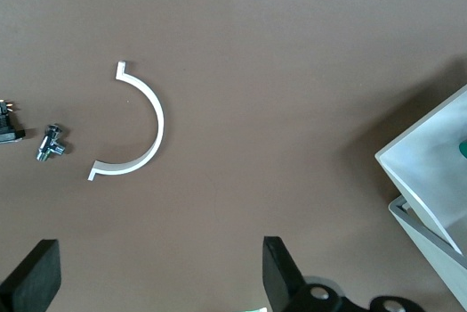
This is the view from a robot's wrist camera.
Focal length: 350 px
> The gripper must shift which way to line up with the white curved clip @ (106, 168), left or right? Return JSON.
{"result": "left"}
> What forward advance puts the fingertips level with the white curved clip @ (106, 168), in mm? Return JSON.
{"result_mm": 376}
